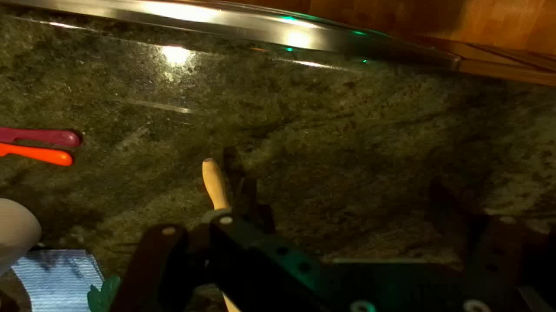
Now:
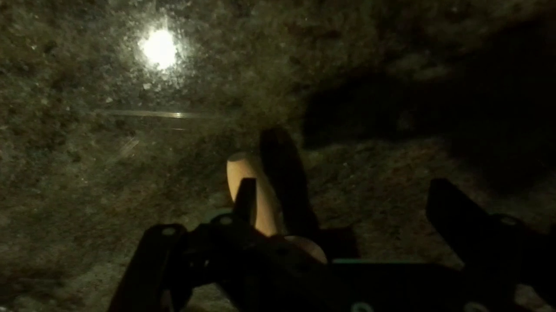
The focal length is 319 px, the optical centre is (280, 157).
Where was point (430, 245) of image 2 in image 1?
[312, 220]
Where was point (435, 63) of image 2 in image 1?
[307, 127]
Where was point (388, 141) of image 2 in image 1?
[287, 160]
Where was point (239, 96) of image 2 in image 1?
[214, 129]
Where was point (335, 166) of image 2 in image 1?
[261, 170]
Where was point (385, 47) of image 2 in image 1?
[284, 116]
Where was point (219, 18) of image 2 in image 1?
[207, 94]
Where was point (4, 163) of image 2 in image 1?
[86, 147]
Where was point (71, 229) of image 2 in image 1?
[115, 187]
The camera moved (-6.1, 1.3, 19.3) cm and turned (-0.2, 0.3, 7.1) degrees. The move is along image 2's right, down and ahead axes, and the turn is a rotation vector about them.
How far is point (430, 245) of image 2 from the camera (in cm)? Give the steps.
Match in image 1: (312, 220)
Lens distortion: small
With the camera's turn undone = (312, 220) rotated by (0.2, -0.3, -7.1) degrees = (318, 214)
Parallax in x = 318 − 430 = -112 px
Pixels from centre = 318 − 280 = 38 px
Depth = (focal length × move right − pixels from centre × move ahead) / parallax = (319 × (-6.1) − 38 × 19.3) / (-112) = (-1945.9 − 733.4) / (-112) = -2679.3 / (-112) = 23.9 cm
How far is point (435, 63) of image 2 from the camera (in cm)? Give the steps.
Match in image 1: (307, 127)
Lens distortion: small
With the camera's turn undone = (307, 127) rotated by (0.2, -0.3, -7.1) degrees = (301, 123)
Parallax in x = 301 − 435 = -134 px
Pixels from centre = 301 − 280 = 21 px
Depth = (focal length × move right − pixels from centre × move ahead) / parallax = (319 × (-6.1) − 21 × 19.3) / (-134) = (-1945.9 − 405.3) / (-134) = -2351.2 / (-134) = 17.5 cm
